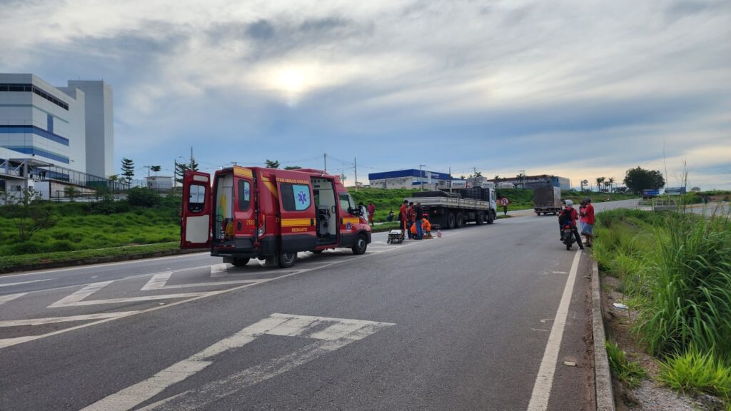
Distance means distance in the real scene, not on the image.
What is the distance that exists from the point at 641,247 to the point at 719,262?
2.66m

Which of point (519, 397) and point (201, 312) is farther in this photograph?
point (201, 312)

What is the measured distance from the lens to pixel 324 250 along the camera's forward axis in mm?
15219

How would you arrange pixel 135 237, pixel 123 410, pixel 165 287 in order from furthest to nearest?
1. pixel 135 237
2. pixel 165 287
3. pixel 123 410

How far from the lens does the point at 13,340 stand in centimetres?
542

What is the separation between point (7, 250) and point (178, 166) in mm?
41588

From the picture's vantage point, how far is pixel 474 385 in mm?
4016

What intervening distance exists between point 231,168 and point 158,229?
21661mm

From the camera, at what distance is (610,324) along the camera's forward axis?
6055 mm

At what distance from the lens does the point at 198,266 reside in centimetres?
1218

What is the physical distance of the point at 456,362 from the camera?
458cm

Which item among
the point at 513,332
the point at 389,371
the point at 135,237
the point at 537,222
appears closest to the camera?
the point at 389,371

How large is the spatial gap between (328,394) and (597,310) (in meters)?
4.05

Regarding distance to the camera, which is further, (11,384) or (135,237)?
(135,237)

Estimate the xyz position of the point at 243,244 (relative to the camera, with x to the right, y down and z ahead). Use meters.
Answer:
(-2.76, 0.88, 10.50)

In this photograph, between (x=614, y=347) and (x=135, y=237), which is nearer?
(x=614, y=347)

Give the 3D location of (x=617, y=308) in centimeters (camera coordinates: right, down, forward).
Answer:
(374, 153, 690)

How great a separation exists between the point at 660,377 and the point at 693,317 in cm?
90

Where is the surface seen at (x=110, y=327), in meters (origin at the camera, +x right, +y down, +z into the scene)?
(-3.24, 1.55, 5.88)

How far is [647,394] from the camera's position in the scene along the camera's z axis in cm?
391

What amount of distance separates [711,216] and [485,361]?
122 inches

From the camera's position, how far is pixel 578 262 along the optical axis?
11664mm

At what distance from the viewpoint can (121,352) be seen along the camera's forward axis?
489cm
